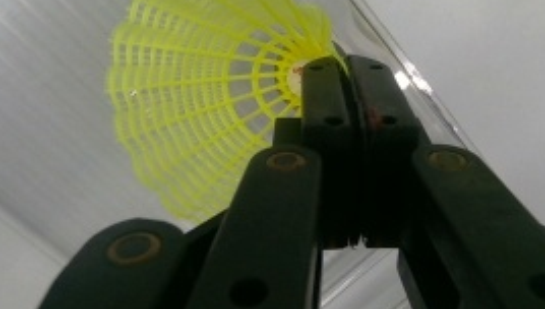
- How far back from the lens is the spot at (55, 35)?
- Close to 0.17m.
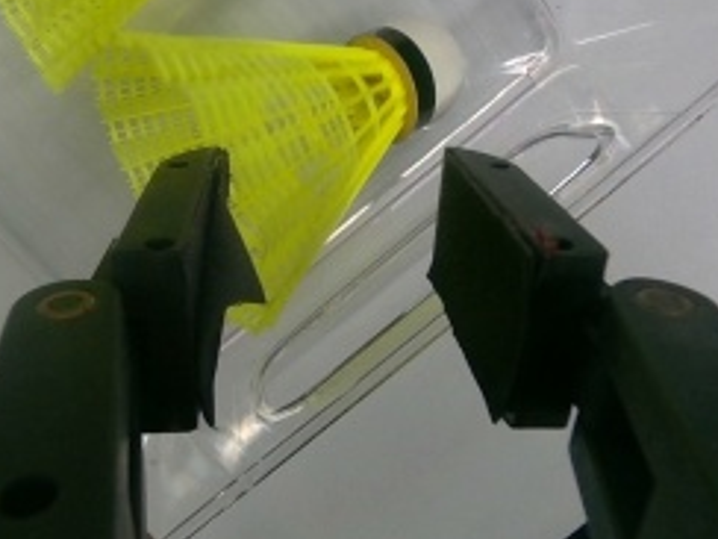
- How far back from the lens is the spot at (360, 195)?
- Close to 0.18m.
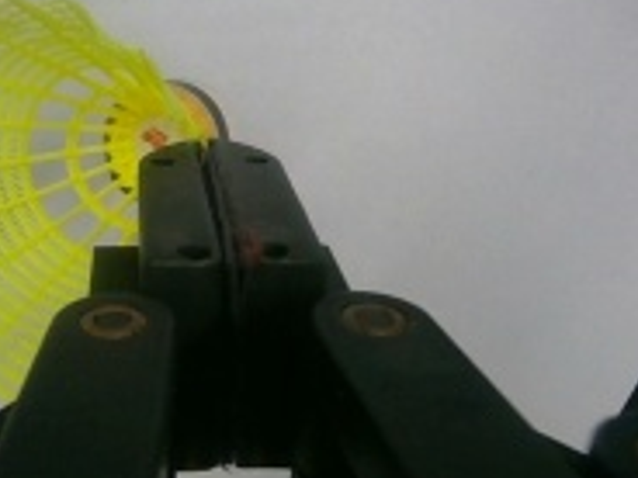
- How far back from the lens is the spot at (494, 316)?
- Close to 0.25m.
